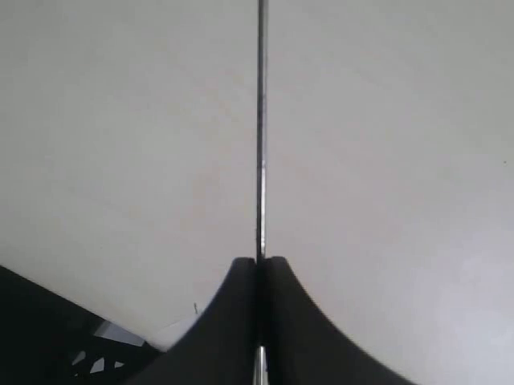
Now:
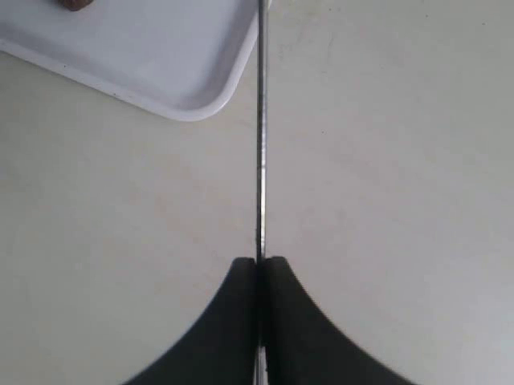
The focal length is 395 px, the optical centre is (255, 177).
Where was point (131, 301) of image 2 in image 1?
[126, 114]
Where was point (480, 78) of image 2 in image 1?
out of view
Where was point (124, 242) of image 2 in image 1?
[121, 65]
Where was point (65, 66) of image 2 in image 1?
out of view
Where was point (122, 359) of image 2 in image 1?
[118, 159]
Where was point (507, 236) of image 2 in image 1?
[442, 94]
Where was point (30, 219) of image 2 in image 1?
[42, 36]
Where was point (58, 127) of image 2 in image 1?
out of view
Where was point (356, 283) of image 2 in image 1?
[312, 121]
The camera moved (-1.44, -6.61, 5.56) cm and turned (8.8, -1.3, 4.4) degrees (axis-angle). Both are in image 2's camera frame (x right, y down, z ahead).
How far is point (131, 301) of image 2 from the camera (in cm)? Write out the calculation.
In image 1: (126, 114)
Lens distortion: small
With the camera's turn undone = (126, 114) rotated by (-8.8, 1.3, -4.4) degrees = (135, 185)
Shift in y = 185 - 301 = -116 px
Pixels from centre = 185 - 177 = 8 px
Depth = (focal length * move down - pixels from centre * move ahead) / shift = (395 * (-6.61) - 8 * 5.56) / (-116) = (-2610.95 - 44.48) / (-116) = -2655.43 / (-116) = 22.9 cm
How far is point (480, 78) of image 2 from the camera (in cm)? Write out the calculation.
In image 1: out of view, so can't triangulate
Depth ≈ 26.8 cm
